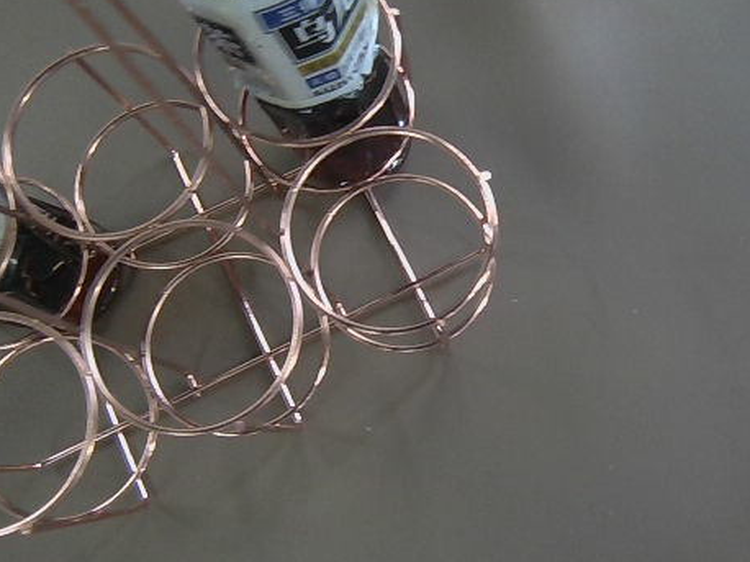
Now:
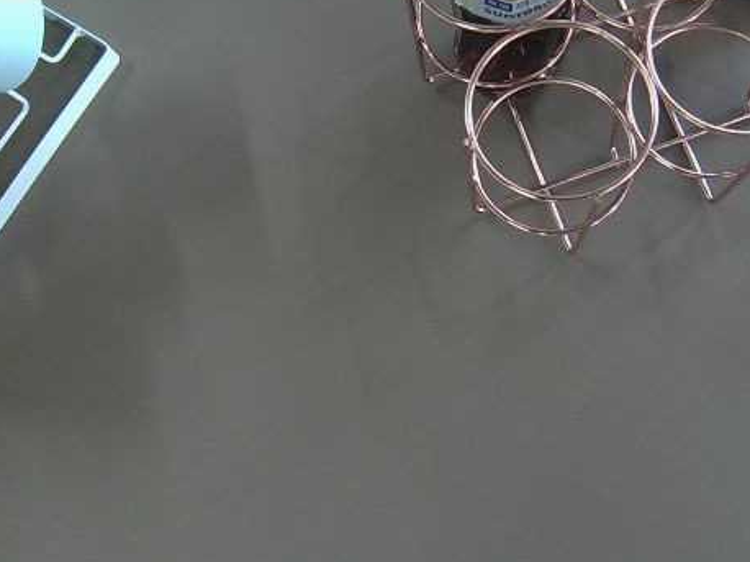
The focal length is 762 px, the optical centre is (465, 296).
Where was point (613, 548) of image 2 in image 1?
out of view
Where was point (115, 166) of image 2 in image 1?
out of view
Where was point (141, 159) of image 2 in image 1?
out of view
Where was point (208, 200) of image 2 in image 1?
out of view
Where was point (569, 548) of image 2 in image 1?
out of view
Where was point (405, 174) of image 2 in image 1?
out of view
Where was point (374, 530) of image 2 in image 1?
out of view
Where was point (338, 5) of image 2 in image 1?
out of view
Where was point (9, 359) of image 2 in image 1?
out of view
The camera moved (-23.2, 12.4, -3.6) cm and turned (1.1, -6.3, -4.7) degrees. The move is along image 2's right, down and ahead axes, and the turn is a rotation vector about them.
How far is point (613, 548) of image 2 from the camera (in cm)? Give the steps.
In image 1: out of view, so can't triangulate
Depth: about 41.7 cm
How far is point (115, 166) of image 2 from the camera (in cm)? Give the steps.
In image 1: out of view, so can't triangulate
Depth: about 49.6 cm
